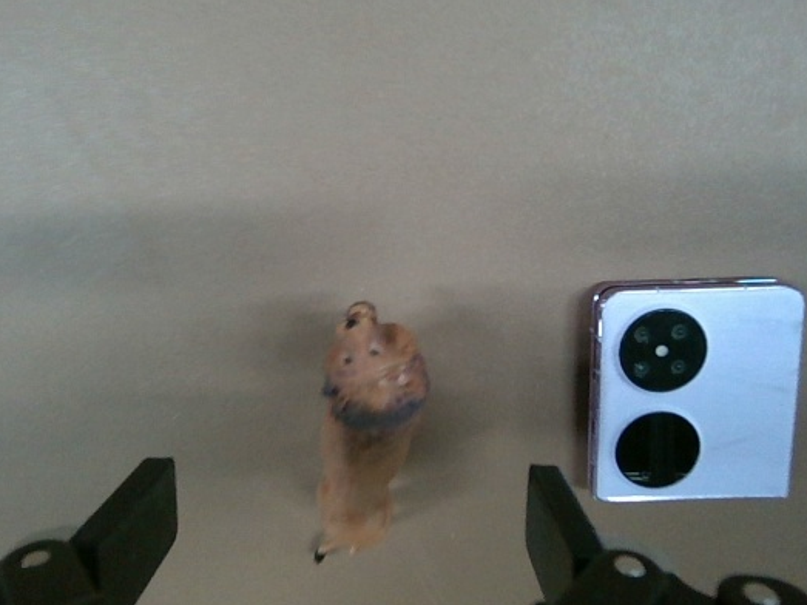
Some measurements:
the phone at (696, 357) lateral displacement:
right 4.7 inches
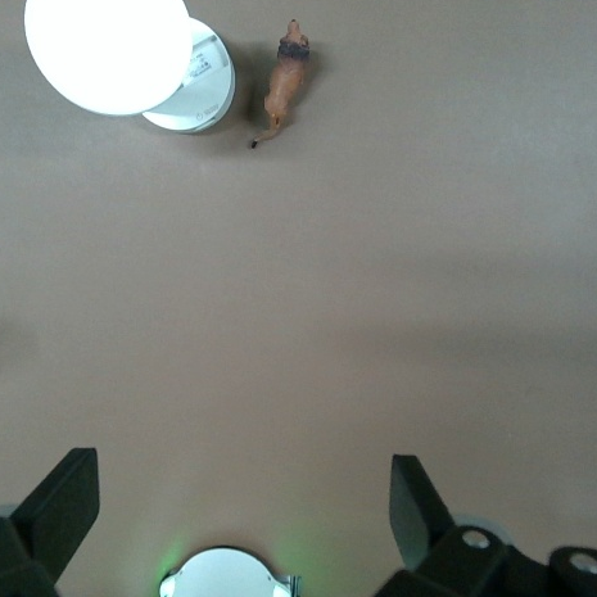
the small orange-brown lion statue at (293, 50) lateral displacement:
right 1.1 inches
